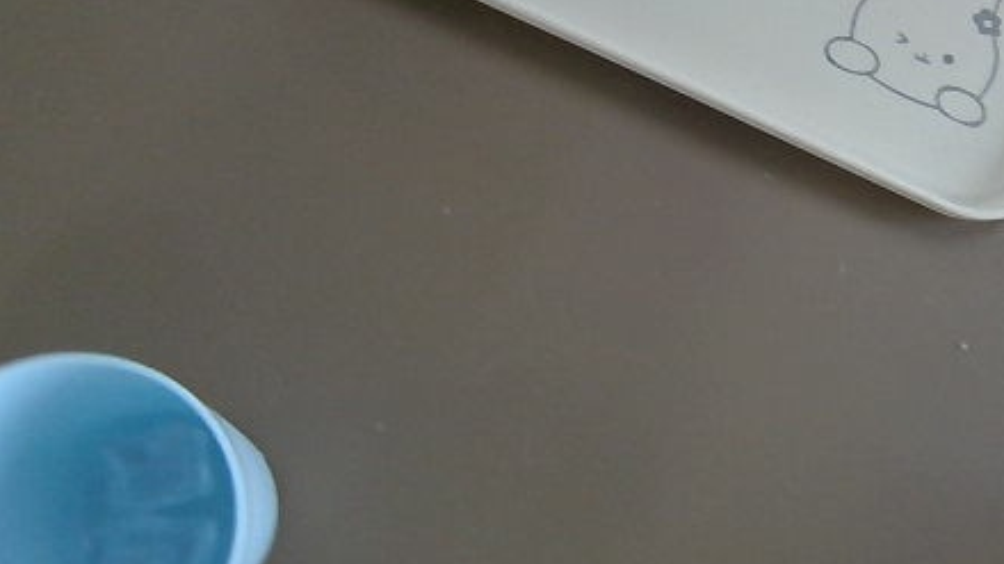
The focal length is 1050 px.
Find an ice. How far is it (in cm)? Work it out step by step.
Location: (156, 560)
Edge pixels: (96, 561), (215, 561)
Size in the image = 215 - 96 = 119 px
True size ≈ 3.1 cm
Distance = focal length * true size / size in the image = 1050 * 3.1 / 119 = 27.4 cm
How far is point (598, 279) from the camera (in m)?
0.334
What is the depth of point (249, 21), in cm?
33.8
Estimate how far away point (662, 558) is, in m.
0.317
